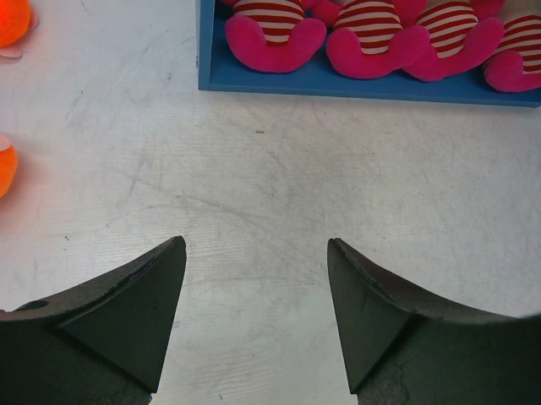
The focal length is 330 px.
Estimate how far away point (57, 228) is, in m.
0.322
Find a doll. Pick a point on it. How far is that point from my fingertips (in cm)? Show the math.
Where the fingertips would meet: pixel (257, 244), depth ≈ 14.9 cm
Doll: pixel (271, 35), depth ≈ 35.2 cm
Ahead = object depth - fingertip depth = 35.2 - 14.9 = 20.3 cm
Right of the fingertips ≈ 0.8 cm
Down from the fingertips ≈ -19.9 cm
Distance = √(ahead² + right² + down²) = √(20.3² + 0.8² + (-19.9)²) = 28.4 cm
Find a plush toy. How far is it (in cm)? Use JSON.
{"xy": [467, 33], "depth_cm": 38.9}
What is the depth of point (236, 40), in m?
0.338
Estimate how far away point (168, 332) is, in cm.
12.2
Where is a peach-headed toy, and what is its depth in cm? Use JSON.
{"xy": [18, 14], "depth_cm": 33.4}
